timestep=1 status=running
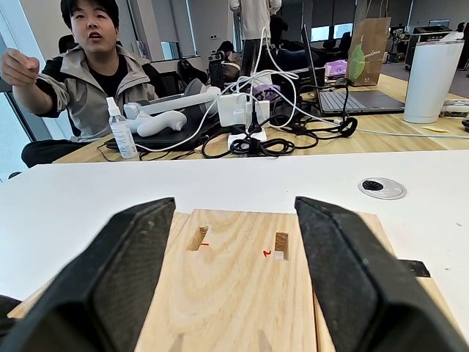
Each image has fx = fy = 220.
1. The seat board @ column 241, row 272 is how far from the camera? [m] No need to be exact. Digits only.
0.19
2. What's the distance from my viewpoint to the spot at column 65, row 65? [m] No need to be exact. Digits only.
0.83
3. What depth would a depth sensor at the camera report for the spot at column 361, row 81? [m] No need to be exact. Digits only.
1.09
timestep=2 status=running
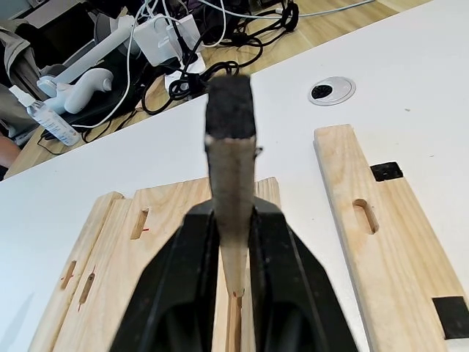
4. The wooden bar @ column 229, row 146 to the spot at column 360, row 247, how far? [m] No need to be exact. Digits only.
0.15
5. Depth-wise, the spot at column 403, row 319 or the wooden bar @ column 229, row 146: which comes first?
wooden bar @ column 229, row 146
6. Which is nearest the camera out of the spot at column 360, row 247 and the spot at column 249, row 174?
spot at column 249, row 174
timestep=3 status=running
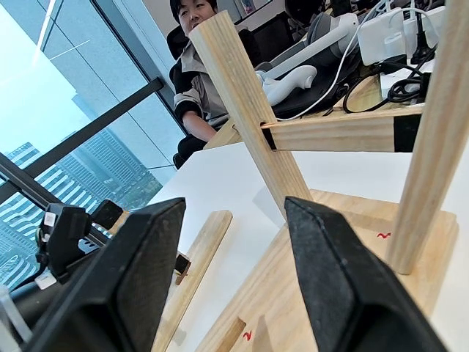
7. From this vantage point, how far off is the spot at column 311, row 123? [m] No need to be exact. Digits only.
0.17
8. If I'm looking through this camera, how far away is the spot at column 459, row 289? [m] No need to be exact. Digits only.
0.16
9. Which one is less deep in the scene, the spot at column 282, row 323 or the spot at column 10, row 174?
spot at column 282, row 323
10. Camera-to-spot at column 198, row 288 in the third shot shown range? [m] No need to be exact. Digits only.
0.29
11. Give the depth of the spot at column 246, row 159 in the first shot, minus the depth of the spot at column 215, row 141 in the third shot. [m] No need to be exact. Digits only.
-0.23
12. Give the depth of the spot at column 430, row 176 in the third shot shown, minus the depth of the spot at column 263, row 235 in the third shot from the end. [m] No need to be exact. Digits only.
-0.11
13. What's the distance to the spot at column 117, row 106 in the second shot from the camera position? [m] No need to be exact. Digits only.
0.48
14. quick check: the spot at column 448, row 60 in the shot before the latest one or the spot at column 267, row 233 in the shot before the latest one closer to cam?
spot at column 267, row 233 in the shot before the latest one
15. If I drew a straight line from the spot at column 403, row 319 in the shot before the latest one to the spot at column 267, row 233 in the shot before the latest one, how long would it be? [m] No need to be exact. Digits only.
0.13
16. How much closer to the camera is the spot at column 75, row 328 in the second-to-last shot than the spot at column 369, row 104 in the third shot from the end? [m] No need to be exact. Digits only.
0.50
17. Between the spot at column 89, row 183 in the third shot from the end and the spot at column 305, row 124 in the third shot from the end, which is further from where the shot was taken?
spot at column 305, row 124 in the third shot from the end
